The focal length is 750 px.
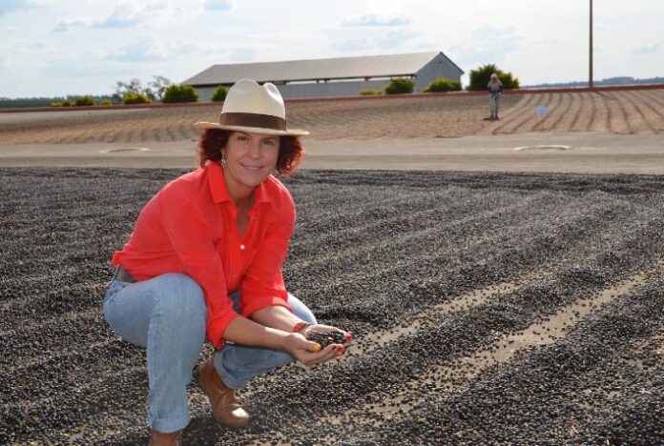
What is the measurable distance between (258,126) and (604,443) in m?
1.89

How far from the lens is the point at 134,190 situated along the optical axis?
34.0 ft

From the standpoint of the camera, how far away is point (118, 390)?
143 inches

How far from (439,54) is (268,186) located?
6024cm

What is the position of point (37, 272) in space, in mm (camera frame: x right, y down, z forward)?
(-2342, 391, 5988)

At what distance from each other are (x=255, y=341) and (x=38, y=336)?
214cm

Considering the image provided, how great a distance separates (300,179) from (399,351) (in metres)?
7.50

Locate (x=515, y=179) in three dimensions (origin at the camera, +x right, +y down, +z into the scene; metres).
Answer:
(2.57, -0.61, 10.52)

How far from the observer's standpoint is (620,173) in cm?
1067

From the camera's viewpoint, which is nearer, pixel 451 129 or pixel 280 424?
pixel 280 424

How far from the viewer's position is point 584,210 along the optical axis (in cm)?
799

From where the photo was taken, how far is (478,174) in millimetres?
11164

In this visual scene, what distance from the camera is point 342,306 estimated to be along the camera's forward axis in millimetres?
4918

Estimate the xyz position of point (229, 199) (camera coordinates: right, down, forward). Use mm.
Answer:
(-410, -94, 3012)

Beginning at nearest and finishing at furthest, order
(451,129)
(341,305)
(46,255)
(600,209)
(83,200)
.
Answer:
(341,305) → (46,255) → (600,209) → (83,200) → (451,129)

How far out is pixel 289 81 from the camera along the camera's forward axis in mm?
60000

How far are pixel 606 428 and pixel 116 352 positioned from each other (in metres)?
2.55

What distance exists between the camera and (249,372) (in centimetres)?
326

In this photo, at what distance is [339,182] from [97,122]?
23.1 metres

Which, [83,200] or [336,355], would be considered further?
[83,200]

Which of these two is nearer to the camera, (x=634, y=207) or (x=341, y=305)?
(x=341, y=305)

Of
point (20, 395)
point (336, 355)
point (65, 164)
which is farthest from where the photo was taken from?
point (65, 164)

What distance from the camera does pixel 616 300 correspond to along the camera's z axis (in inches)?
196
